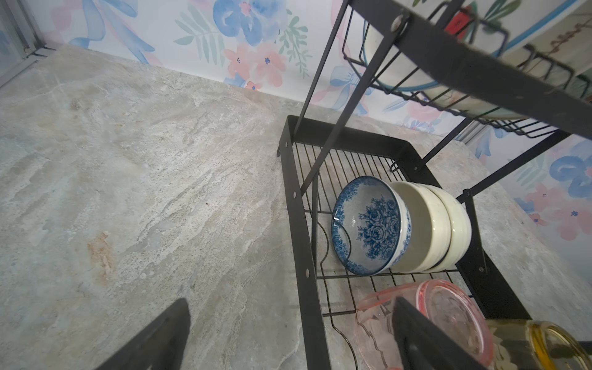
Calculate the distance from the blue-patterned bowl @ column 368, row 224 to the white bowl @ column 433, row 227.

3.4 in

The white bowl @ column 433, row 227 — depth?

9.1 in

What is the depth value of the spot at pixel column 113, row 98?

13.9 in

Depth to the blue-patterned bowl @ column 368, row 224, please.

12.0 in

i need the depth for the spot at pixel column 466, row 222

9.9 in

Please report the distance between the lens and the spot at pixel column 501, row 238.

18.0 in

